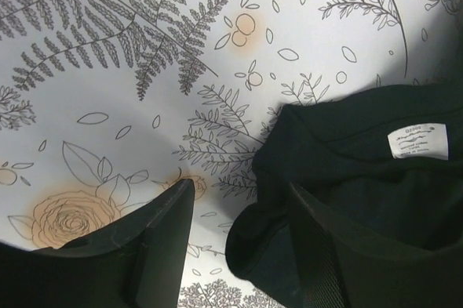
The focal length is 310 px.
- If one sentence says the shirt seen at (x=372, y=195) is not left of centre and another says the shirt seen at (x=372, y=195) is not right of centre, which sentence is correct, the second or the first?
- the first
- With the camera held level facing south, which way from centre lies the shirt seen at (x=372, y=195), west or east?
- west
